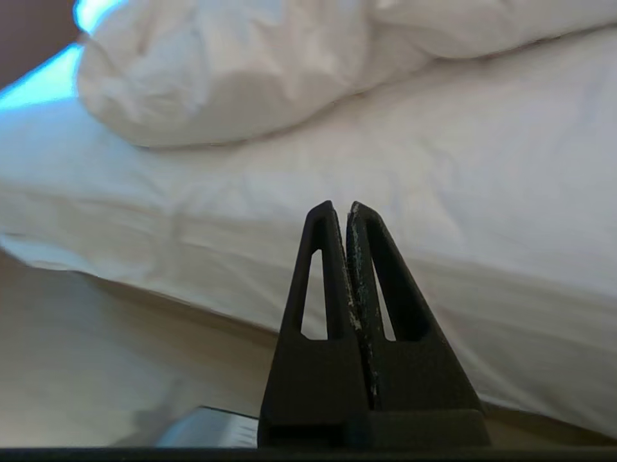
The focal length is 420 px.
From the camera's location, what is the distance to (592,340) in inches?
14.57

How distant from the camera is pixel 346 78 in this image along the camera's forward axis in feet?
1.805

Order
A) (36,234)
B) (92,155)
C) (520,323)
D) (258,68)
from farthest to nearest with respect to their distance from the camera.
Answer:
(36,234), (92,155), (258,68), (520,323)

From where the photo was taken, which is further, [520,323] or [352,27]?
[352,27]

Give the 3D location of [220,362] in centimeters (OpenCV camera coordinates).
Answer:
(-22.1, 33.1, 104.9)

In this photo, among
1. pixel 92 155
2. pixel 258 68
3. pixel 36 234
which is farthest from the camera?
pixel 36 234

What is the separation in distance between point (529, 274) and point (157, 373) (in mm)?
977

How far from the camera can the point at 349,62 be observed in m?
0.541

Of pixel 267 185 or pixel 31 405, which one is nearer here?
pixel 267 185

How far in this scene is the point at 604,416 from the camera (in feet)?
1.383

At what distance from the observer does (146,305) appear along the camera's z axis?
49.42 inches

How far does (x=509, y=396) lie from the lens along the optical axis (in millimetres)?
477

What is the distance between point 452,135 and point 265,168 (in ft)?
0.790

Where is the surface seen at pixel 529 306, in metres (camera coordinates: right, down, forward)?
(0.208, 0.071, 0.387)

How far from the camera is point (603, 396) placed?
40.4 centimetres

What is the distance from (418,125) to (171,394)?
876 mm

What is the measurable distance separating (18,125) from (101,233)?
40.2 cm

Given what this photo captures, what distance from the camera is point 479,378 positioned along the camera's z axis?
47.9 cm

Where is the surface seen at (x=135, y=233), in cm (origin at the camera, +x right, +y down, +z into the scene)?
(-29.5, 0.5, 71.3)

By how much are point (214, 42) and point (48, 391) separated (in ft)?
3.605

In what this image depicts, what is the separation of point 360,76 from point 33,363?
1.262 m

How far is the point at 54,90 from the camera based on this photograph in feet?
3.444
